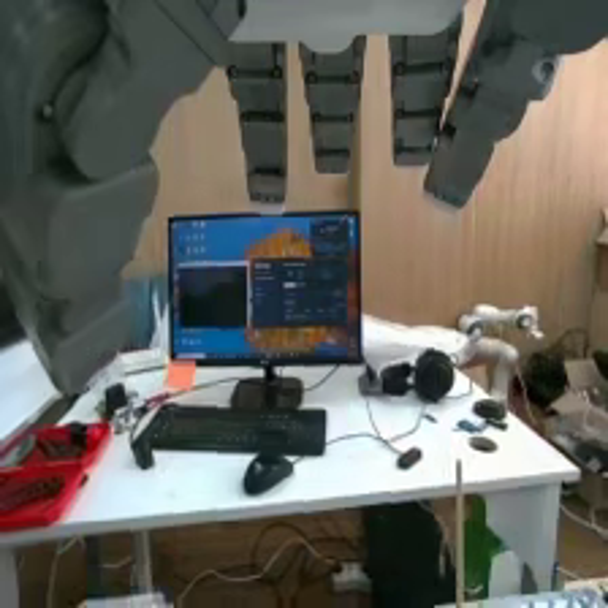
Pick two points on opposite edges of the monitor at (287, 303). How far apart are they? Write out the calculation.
Real size ≈ 52.6 cm
Edges: (173, 307), (360, 302)
Size in pixels = √((360 - 173)² + (307 - 302)²) = 187 px
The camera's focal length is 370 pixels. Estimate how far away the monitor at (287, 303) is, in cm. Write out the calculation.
Distance = focal length × real size / size in pixels = 370 × 52.6 / 187 = 104.1 cm
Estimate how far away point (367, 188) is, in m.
2.51
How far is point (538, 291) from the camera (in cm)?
283.4
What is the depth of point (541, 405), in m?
2.75
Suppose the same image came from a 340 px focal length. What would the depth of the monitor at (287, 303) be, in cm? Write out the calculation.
Distance = focal length × real size / size in pixels = 340 × 52.6 / 187 = 95.6 cm
